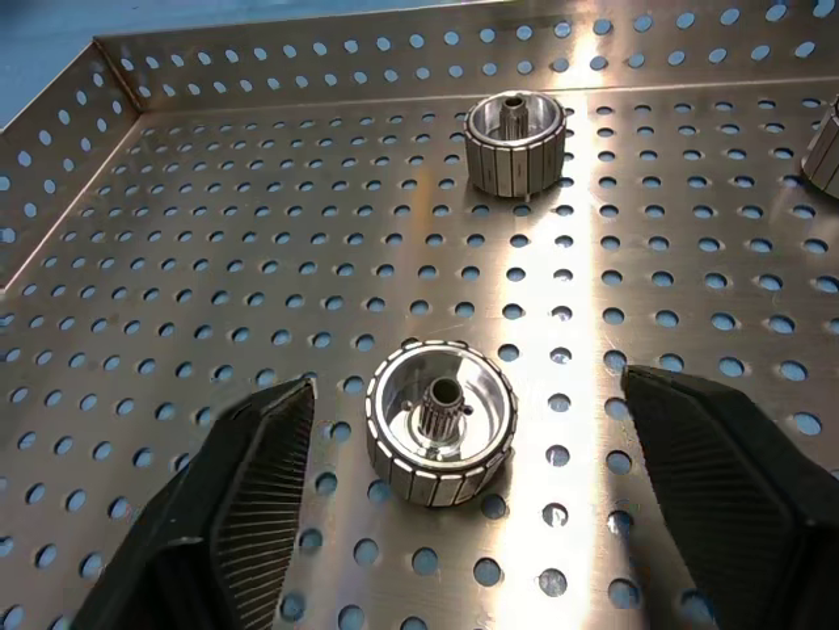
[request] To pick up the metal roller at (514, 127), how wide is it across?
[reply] It's about 3.4 centimeters across.
